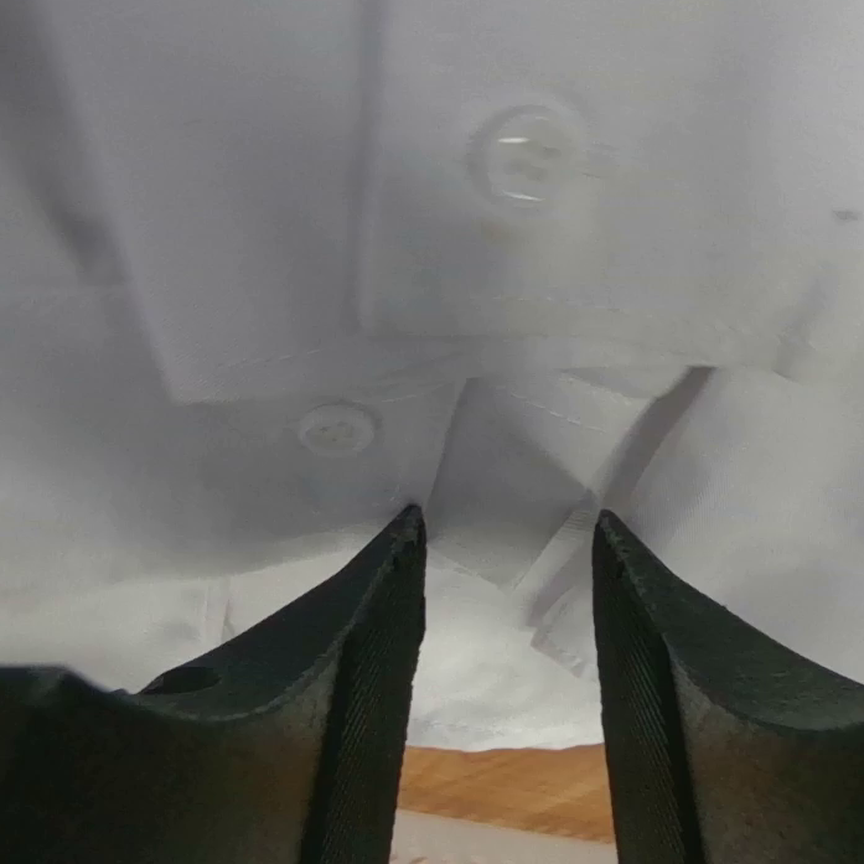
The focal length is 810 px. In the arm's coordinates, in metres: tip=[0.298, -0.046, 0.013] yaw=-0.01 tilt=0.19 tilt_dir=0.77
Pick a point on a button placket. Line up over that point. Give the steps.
Button placket: pixel (523, 155)
Where the gripper would land: (503, 501)
Offset right in the picture: about 0.001 m
Offset up in the picture: about 0.070 m
Picture right, in the arm's axes = (cos(yaw), sin(yaw)) = (cos(-0.01), sin(-0.01)) = (1.000, -0.010)
Picture up, in the arm's axes = (-sin(yaw), cos(yaw)) = (0.010, 1.000)
Move = offset right * picture right + offset up * picture up = 0.001 * (1.000, -0.010) + 0.070 * (0.010, 1.000) = (0.002, 0.070) m
New position = tip + move = (0.298, -0.046) + (0.002, 0.070) = (0.300, 0.024) m
Length of the move = sqrt(0.002^2 + 0.070^2) = 0.070 m
Already lined up (within 0.02 m)? 0.070 >= 0.02, so no
